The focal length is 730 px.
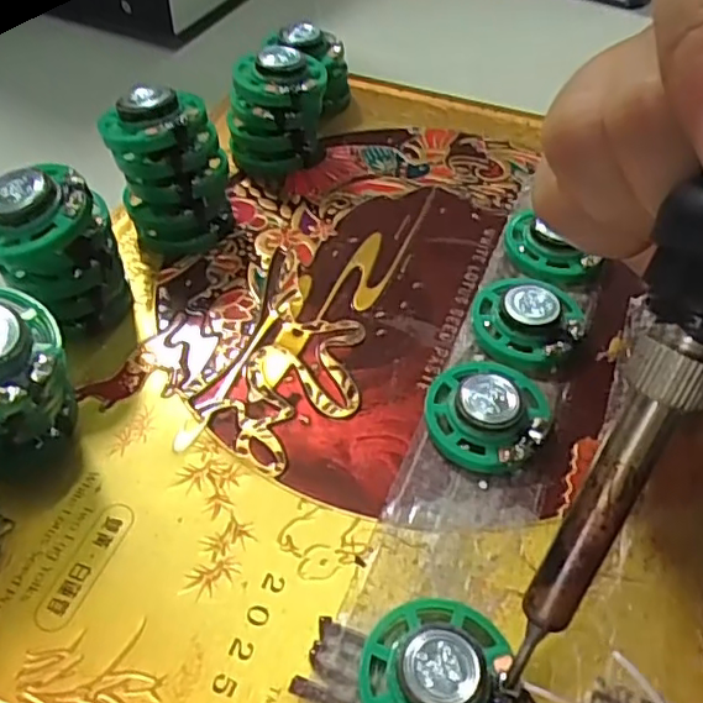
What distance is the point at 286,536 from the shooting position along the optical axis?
15.1 cm

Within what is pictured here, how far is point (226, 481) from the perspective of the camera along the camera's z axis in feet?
0.52

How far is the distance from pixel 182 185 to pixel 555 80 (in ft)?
0.91

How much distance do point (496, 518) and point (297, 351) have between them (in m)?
0.06

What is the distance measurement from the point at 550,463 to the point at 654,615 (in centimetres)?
3.7

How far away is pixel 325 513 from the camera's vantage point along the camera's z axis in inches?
6.06

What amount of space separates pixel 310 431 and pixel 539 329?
6.1 centimetres

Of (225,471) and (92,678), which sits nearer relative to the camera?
(92,678)

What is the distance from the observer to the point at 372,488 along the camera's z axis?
0.522 ft

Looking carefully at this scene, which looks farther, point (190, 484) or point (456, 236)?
point (456, 236)

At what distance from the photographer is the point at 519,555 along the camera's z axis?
14.9 cm

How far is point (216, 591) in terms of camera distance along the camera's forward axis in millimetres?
143

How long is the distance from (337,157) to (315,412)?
10.3 centimetres

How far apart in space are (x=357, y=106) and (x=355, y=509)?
162 mm

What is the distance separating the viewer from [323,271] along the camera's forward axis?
0.673 feet

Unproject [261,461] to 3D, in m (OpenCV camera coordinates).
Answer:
(-0.020, 0.024, 0.163)

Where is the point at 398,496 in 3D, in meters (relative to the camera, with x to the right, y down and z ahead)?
(0.010, 0.031, 0.158)

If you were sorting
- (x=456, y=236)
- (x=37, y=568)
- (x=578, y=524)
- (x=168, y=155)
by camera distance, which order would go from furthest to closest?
(x=456, y=236)
(x=168, y=155)
(x=37, y=568)
(x=578, y=524)

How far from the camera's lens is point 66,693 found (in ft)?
0.43

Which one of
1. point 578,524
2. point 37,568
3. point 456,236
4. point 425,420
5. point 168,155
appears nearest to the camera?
point 578,524

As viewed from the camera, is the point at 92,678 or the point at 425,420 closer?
the point at 92,678

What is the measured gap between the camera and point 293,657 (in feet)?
0.44

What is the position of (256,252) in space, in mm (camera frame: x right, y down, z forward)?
(-27, -28, 207)
